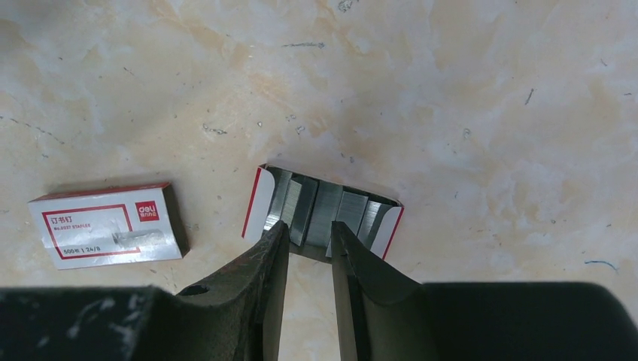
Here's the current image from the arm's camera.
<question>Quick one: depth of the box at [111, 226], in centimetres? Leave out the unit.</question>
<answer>15.8</answer>
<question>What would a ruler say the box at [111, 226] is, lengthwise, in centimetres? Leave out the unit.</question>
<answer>6.9</answer>
